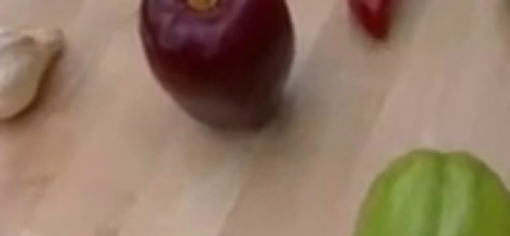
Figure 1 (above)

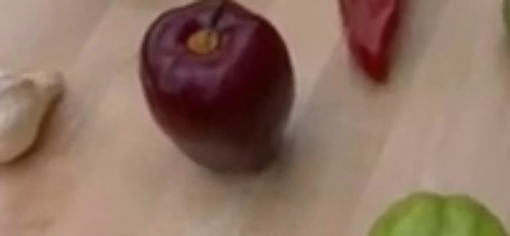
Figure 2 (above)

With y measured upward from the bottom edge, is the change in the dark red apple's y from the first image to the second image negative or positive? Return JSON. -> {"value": "negative"}
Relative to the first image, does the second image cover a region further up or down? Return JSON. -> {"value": "up"}
